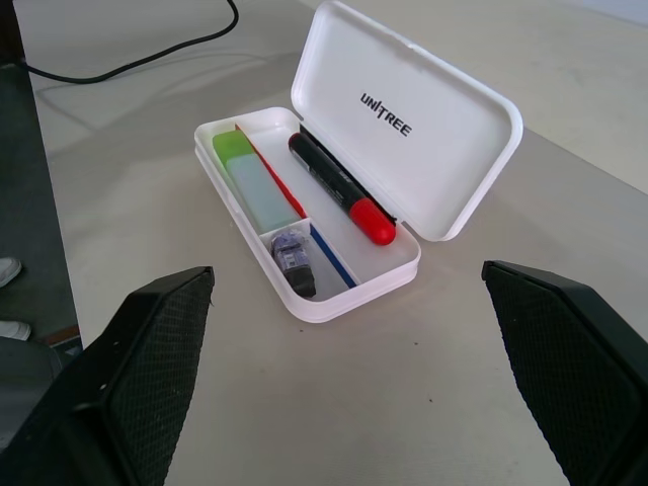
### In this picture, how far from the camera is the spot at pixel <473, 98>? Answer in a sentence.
The depth at the spot at pixel <473, 98> is 8.3 inches.

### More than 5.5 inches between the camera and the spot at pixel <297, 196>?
yes

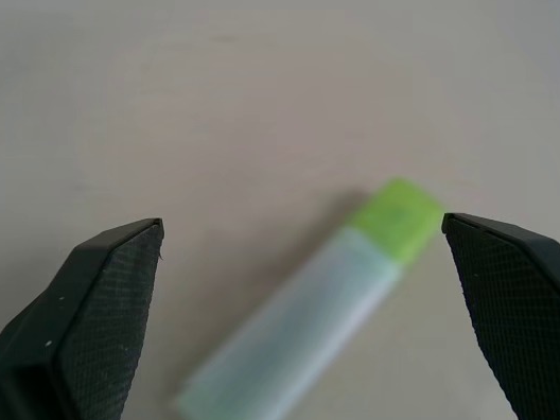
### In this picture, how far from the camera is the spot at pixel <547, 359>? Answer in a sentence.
The depth at the spot at pixel <547, 359> is 2.6 inches.

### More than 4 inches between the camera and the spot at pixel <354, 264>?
yes

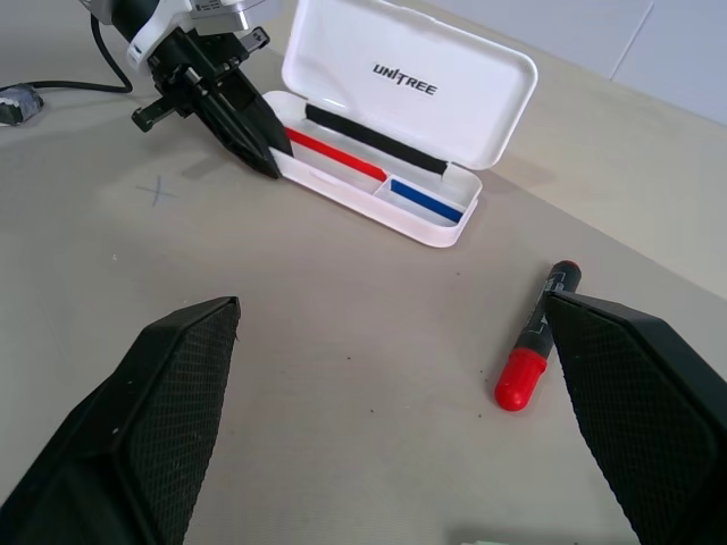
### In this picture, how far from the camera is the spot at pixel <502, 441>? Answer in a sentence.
The depth at the spot at pixel <502, 441> is 8.3 inches.

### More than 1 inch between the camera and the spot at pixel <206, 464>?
yes

